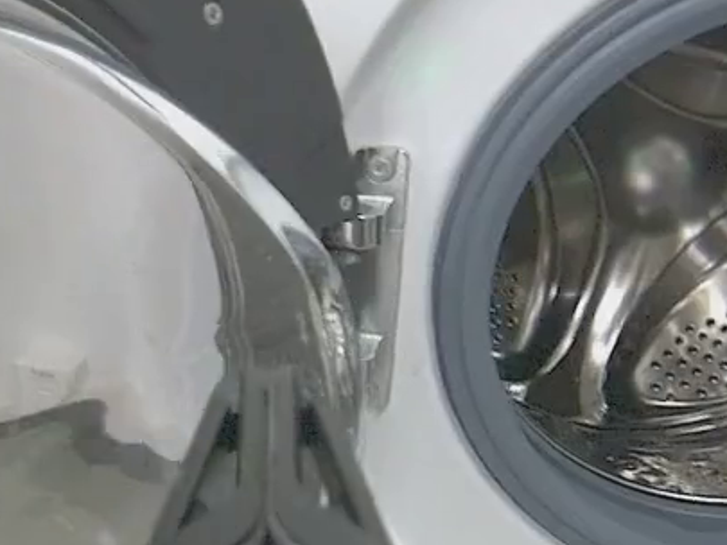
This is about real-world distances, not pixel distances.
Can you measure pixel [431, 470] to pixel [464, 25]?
Straight line: 23.1 centimeters.
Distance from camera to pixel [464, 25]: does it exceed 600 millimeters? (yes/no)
No.
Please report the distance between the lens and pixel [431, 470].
The depth is 47.9 centimeters.
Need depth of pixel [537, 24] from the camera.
Estimated at 40.9 centimeters.
